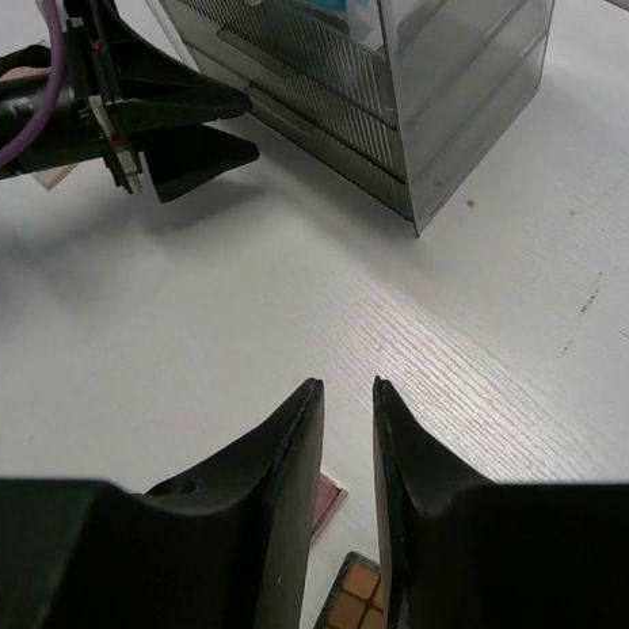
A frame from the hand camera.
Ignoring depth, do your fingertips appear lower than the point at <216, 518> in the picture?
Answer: No
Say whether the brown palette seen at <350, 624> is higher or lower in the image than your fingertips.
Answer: Lower
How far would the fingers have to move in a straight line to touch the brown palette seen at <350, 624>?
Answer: Approx. 8.8 in
